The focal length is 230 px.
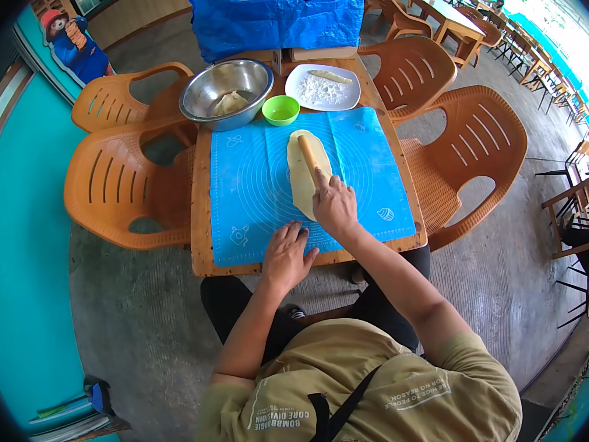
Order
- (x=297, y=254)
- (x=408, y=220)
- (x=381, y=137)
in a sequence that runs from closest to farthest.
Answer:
1. (x=297, y=254)
2. (x=408, y=220)
3. (x=381, y=137)

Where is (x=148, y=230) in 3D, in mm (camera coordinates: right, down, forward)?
(-841, 54, 1106)

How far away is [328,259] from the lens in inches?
19.66

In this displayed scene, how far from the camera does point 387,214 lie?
521mm

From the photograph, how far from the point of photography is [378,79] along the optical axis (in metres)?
0.987

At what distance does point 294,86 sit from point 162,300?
1.214 metres

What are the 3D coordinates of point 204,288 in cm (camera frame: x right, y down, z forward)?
(-27.6, 20.4, 63.3)

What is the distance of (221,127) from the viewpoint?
0.590 meters

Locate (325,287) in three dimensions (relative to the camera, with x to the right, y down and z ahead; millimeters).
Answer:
(148, 321, 1053)

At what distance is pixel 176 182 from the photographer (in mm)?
920

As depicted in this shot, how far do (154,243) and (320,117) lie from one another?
666 mm

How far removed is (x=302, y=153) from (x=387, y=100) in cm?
70.8

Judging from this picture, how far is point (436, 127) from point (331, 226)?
1.427m

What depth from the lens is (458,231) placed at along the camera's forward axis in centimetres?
67.9

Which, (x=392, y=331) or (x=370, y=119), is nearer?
(x=392, y=331)

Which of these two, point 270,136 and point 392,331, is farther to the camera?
point 270,136

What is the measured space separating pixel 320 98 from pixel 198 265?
0.585m

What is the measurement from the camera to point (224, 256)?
50.6 cm

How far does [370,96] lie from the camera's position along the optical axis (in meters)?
0.629

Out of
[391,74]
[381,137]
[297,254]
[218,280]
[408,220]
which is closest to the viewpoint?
[297,254]

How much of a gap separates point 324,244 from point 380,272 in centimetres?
15.8

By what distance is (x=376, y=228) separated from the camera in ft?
1.693
